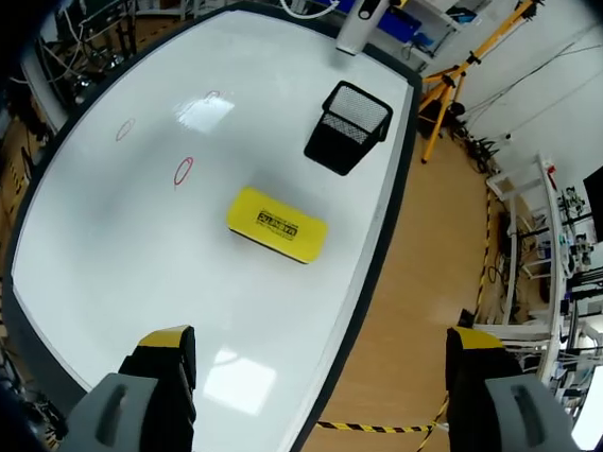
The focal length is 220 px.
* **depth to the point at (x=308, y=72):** 369 millimeters
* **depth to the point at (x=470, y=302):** 1269 millimeters
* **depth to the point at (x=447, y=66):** 1302 millimeters
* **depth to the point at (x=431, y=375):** 1045 millimeters
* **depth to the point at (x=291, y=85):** 347 millimeters
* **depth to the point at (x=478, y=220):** 1525 millimeters
